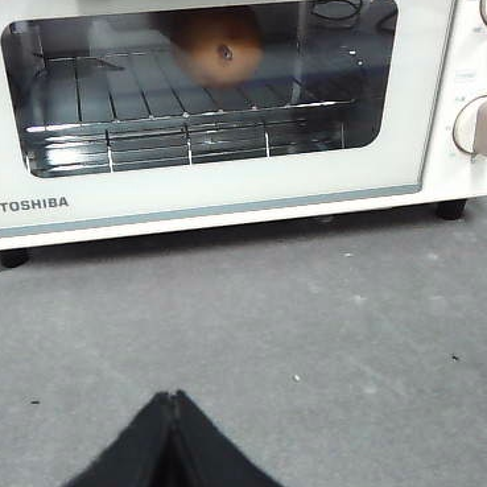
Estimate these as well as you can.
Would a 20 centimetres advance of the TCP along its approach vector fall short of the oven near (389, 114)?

Yes.

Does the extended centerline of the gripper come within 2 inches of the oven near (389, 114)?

No.

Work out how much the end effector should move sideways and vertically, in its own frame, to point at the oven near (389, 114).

Right by 13.4 centimetres, then up by 4.3 centimetres.

